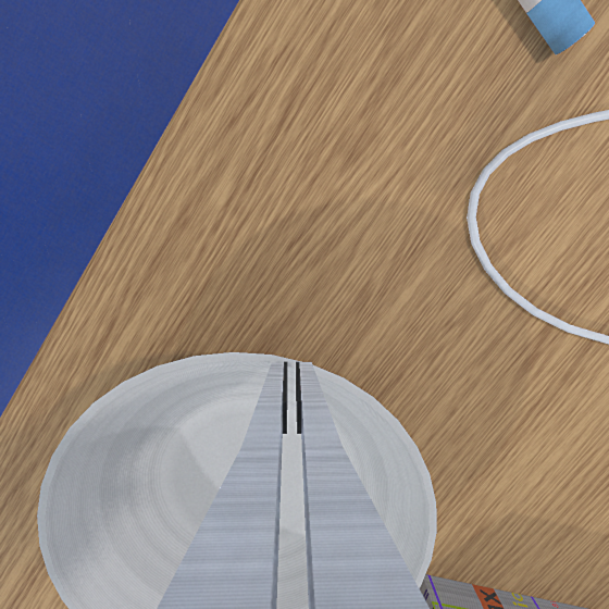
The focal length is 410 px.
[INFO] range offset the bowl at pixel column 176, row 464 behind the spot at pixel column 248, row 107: 1.3 inches.
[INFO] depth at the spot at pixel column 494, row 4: 6.2 inches.
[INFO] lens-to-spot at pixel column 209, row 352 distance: 7.3 inches.
